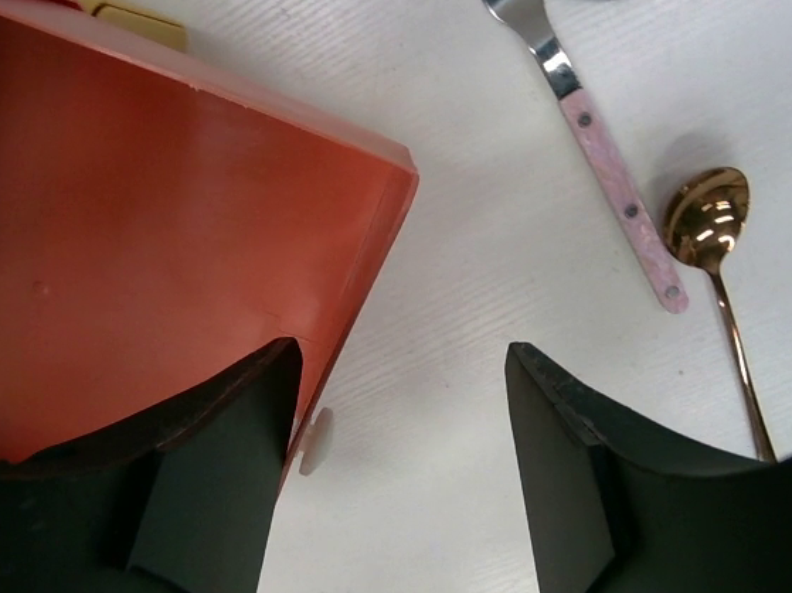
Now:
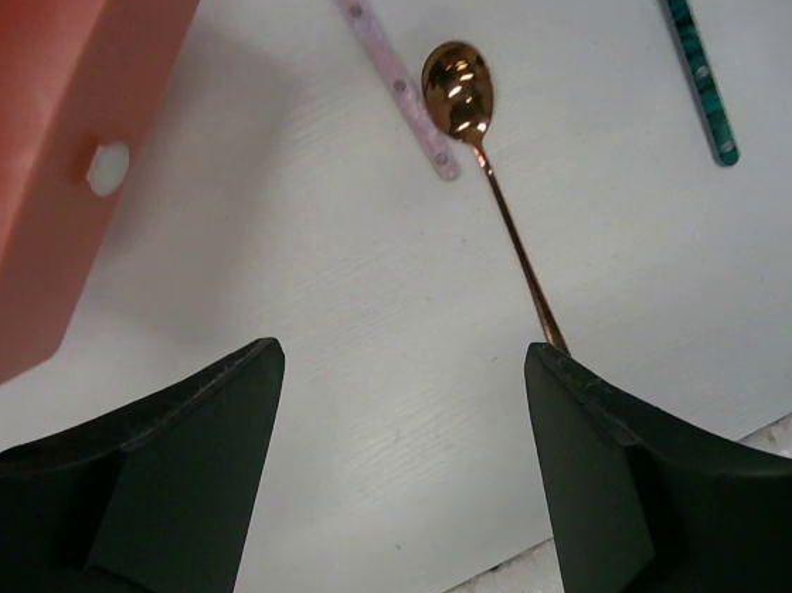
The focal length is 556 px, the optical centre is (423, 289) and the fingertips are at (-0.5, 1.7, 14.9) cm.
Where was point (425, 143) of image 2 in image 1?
[654, 276]
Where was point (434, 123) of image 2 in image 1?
[667, 253]
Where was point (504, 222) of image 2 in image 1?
[731, 352]
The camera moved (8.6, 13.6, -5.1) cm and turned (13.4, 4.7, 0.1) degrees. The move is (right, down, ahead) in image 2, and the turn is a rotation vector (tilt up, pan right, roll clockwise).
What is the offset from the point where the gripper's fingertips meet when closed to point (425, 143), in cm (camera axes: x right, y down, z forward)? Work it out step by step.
Match in image 1: (654, 276)
Lens distortion: small
Corrected for the turn = (654, 276) rotated by (-13.4, -4.7, -0.1) degrees = (606, 406)
Parallax in y = 406 − 143 = 263 px
Pixels from centre = 406 − 289 = 117 px
Depth = (focal length × move down − pixels from centre × move ahead) ÷ parallax = (556 × 13.6 − 117 × (-5.1)) ÷ 263 = (7561.6 − (-596.7)) ÷ 263 = 8158.3 ÷ 263 = 31.0 cm
Right of the camera = (x − centre x) × depth ÷ focal length = (425 − 423) × 31.0 ÷ 556 = 0.1 cm
Down from the camera = (y − centre y) × depth ÷ focal length = (143 − 289) × 31.0 ÷ 556 = -8.1 cm
Offset = (right, down, depth) − fingertips = (0.1, -8.1, 31.0) − (-0.5, 1.7, 14.9) = (0.6, -9.8, 16.1) cm
Between the fingers? no
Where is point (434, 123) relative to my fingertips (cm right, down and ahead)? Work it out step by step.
Match in image 1: (667, 253)
Lens distortion: small
Corrected for the turn = (667, 253) rotated by (-13.4, -4.7, -0.1) degrees = (617, 383)
Parallax in y = 383 − 123 = 260 px
Pixels from centre = 383 − 289 = 94 px
Depth = (focal length × move down − pixels from centre × move ahead) ÷ parallax = (556 × 13.6 − 94 × (-5.1)) ÷ 260 = (7561.6 − (-479.4)) ÷ 260 = 8041 ÷ 260 = 30.9 cm
Right of the camera = (x − centre x) × depth ÷ focal length = (434 − 423) × 30.9 ÷ 556 = 0.6 cm
Down from the camera = (y − centre y) × depth ÷ focal length = (123 − 289) × 30.9 ÷ 556 = -9.2 cm
Offset = (right, down, depth) − fingertips = (0.6, -9.2, 30.9) − (-0.5, 1.7, 14.9) = (1.1, -10.9, 16.0) cm
Between the fingers? no
